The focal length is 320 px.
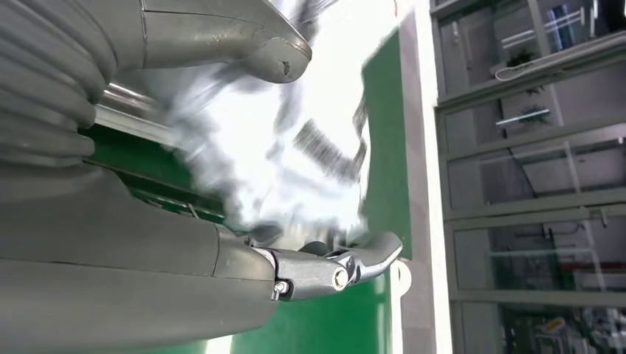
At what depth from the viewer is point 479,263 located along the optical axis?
229.0cm

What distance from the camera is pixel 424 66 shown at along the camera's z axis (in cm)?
282.3

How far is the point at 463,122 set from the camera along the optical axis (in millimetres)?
2633

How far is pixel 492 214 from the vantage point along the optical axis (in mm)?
2317

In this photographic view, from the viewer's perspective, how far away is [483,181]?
7.992ft

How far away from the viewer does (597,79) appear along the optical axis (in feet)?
7.14

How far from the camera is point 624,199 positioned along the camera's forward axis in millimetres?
1914

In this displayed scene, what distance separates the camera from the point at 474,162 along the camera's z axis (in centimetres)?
250.3

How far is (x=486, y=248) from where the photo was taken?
2.29m
